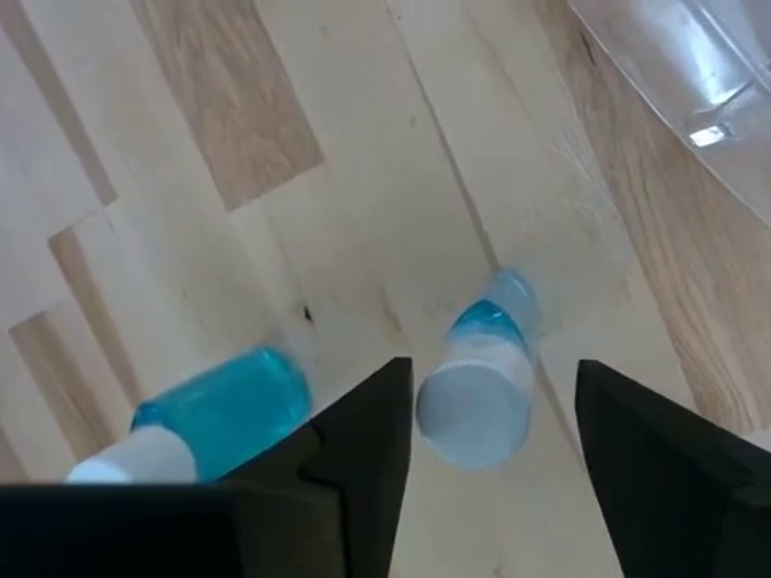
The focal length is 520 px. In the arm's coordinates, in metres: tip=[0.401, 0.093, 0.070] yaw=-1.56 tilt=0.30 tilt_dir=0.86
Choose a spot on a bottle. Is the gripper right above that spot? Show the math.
Bottle: at (474, 392)
Where the gripper would land: (495, 380)
Offset right in the image: about -0.003 m
Offset up in the image: about 0.001 m
Image right, in the arm's axes = (cos(yaw), sin(yaw)) = (cos(-1.56), sin(-1.56)) = (0.011, -1.000)
Image up, in the arm's axes = (-sin(yaw), cos(yaw)) = (1.000, 0.011)
Move = offset right * image right + offset up * image up = -0.003 * (0.011, -1.000) + 0.001 * (1.000, 0.011) = (0.001, 0.003) m
Goal = tip + move = (0.401, 0.093) + (0.001, 0.003) = (0.402, 0.096) m
Distance to move = sqrt(0.001^2 + 0.003^2) = 0.003 m
Lined up (within 0.02 m)? 0.003 < 0.02, so yes
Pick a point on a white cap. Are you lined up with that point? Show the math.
White cap: at (150, 458)
Where the gripper would land: (495, 380)
Offset right in the image: about -0.088 m
Offset up in the image: about -0.028 m
Image right, in the arm's axes = (cos(yaw), sin(yaw)) = (cos(-1.56), sin(-1.56)) = (0.011, -1.000)
Image up, in the arm's axes = (-sin(yaw), cos(yaw)) = (1.000, 0.011)
Move = offset right * image right + offset up * image up = -0.088 * (0.011, -1.000) + (-0.028) * (1.000, 0.011) = (-0.029, 0.088) m
Goal = tip + move = (0.401, 0.093) + (-0.029, 0.088) = (0.372, 0.181) m
Distance to move = sqrt((-0.029)^2 + 0.088^2) = 0.093 m
Lined up (within 0.02 m)? 0.093 >= 0.02, so no
